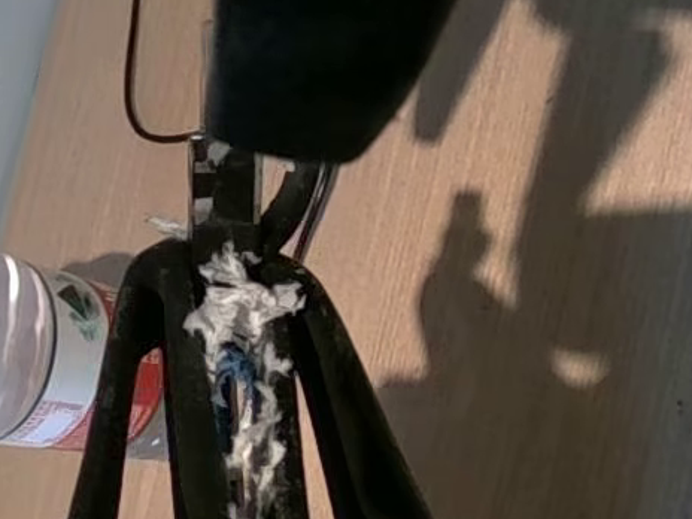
Q: Let me know the depth of the spot at 604,415. Use inches. Round it. Format: JSON
A: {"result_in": 13}
Q: What distance separates the spot at 579,434 from the camera? Use inches. Round it. Format: JSON
A: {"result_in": 13}
Q: Depth to the spot at 75,366, please. Use inches. Round it. Format: JSON
A: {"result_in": 12}
